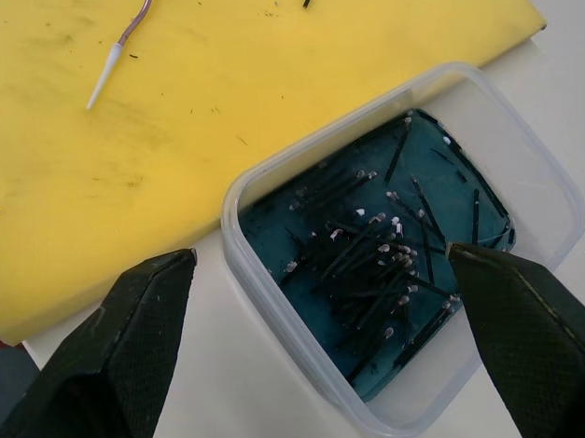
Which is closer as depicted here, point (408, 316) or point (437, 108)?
point (408, 316)

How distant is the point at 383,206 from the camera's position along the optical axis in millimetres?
237

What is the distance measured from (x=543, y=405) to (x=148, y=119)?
0.674ft

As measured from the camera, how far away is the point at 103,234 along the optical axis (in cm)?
17.7

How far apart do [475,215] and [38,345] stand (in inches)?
10.74

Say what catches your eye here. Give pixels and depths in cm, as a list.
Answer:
- tub [406,266]: 23.0 cm

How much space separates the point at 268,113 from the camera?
0.23m

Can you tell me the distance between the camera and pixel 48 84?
0.621 ft

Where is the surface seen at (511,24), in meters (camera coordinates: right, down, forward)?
(0.214, -0.190, 0.354)

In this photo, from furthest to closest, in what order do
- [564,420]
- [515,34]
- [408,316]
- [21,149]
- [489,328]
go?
[515,34] > [408,316] > [21,149] > [489,328] > [564,420]

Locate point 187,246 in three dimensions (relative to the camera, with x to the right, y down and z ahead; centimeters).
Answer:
(-5.7, 1.5, 19.8)

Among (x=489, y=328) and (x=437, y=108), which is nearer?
(x=489, y=328)

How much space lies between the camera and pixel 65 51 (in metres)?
0.20

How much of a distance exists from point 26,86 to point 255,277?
0.503 ft

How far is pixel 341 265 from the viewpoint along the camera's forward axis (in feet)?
0.71

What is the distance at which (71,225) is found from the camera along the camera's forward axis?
17.4 centimetres

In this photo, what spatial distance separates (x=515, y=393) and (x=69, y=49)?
24.5cm

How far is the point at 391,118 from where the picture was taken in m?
0.26
